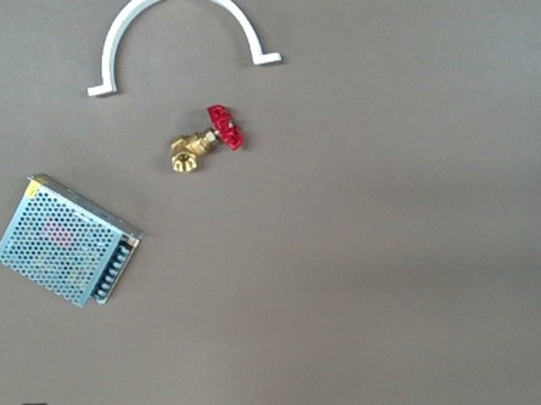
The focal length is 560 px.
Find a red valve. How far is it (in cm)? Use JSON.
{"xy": [230, 134], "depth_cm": 55.3}
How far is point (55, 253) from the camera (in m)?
0.59
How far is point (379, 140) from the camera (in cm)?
59.2
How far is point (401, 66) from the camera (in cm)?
57.6
